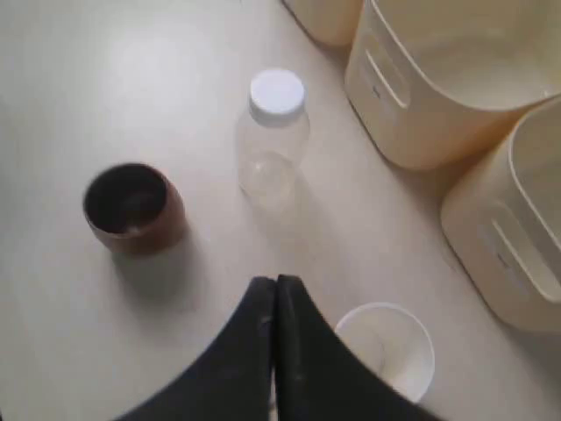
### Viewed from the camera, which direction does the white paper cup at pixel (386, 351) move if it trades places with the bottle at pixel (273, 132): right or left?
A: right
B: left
B

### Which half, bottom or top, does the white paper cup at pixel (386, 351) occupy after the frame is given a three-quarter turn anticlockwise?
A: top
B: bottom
B

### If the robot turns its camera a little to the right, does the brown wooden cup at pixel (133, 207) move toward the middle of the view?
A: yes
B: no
B

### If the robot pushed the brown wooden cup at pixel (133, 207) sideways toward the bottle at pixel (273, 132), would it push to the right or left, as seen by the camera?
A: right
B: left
A

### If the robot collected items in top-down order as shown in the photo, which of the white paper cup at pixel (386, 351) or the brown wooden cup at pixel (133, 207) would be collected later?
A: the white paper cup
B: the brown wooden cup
A

